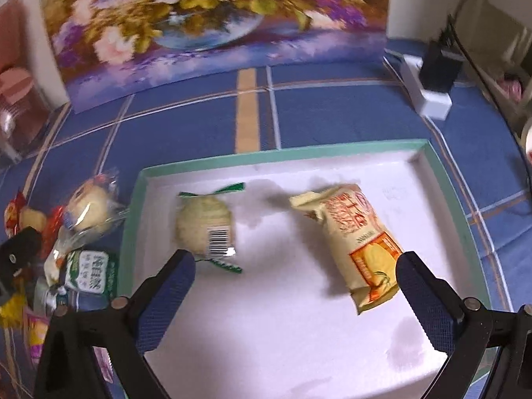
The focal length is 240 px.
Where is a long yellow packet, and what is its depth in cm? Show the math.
Pixel: (354, 238)
Opposite edges: (331, 254), (382, 222)
Size in the image = sqrt((382 - 331)^2 + (254 - 222)^2) = 60 px
Real size: about 4.4 cm
Depth = focal length * real size / size in the image = 240 * 4.4 / 60 = 17.6 cm
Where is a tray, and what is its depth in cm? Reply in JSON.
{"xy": [281, 155], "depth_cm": 21.8}
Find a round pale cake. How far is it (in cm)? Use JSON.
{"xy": [205, 224], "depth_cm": 18.3}
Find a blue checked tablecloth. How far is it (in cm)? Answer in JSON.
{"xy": [329, 100], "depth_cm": 29.9}
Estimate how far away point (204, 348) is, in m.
0.15
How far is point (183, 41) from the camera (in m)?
0.29
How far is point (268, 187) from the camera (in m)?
0.23
